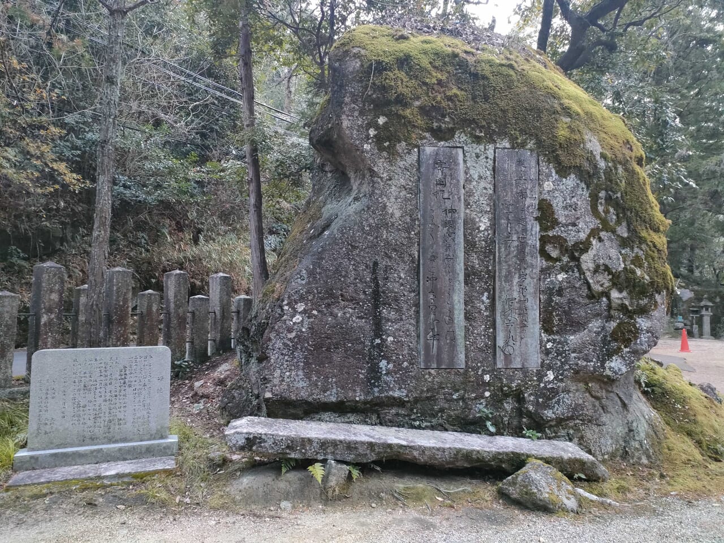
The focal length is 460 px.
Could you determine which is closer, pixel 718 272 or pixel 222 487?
pixel 222 487

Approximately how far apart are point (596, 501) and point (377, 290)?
240 centimetres

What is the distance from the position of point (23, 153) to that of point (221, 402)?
302 inches

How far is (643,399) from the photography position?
495 centimetres

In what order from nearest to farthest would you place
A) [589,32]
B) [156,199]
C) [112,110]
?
[112,110] → [589,32] → [156,199]

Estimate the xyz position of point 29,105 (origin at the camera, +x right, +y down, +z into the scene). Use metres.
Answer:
(-5.89, -2.94, 8.20)

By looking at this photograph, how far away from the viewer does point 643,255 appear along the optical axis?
15.2 ft

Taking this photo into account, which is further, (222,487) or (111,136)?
(111,136)

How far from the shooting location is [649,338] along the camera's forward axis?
4.43 m

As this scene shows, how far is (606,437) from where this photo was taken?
4.34m

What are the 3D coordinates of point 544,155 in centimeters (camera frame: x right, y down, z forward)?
(180, -115, 459)

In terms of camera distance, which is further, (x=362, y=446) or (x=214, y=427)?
(x=214, y=427)

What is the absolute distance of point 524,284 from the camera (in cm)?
442

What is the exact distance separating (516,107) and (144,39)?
446 inches

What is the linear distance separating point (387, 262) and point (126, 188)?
30.2ft

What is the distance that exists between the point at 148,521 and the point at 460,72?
4.64 m

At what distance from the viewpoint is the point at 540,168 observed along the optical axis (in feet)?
15.0

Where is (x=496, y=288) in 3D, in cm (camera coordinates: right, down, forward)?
(128, 16, 441)

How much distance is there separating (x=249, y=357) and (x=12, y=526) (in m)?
2.18

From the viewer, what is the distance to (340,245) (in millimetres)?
4273

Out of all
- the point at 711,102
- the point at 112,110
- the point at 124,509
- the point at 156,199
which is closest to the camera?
the point at 124,509

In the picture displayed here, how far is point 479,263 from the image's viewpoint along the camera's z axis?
4426 millimetres

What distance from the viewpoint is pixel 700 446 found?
4.75 m
